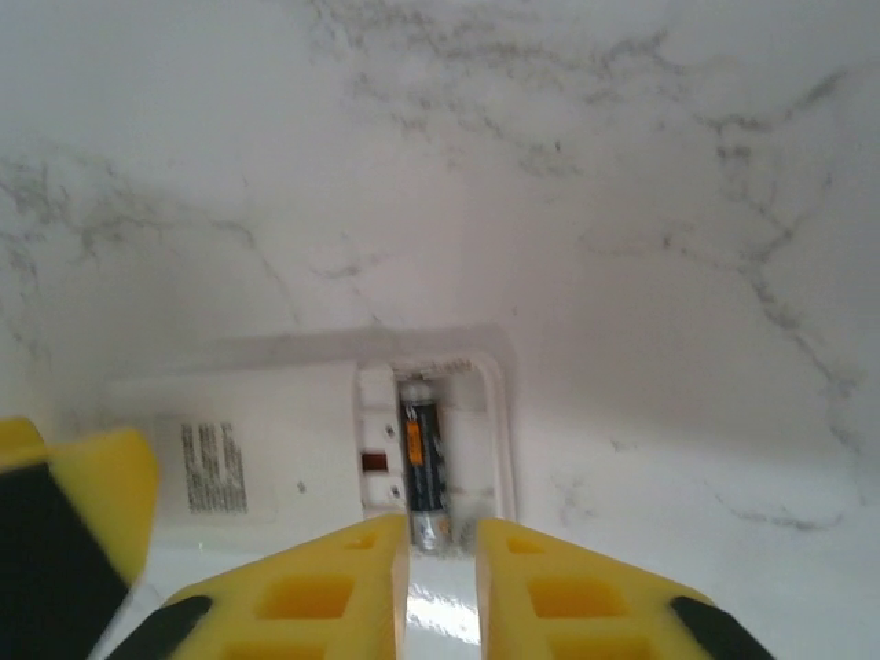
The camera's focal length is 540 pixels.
The distance between the lens and the battery is 137mm.
The real-world length of the battery comes to approximately 44mm.
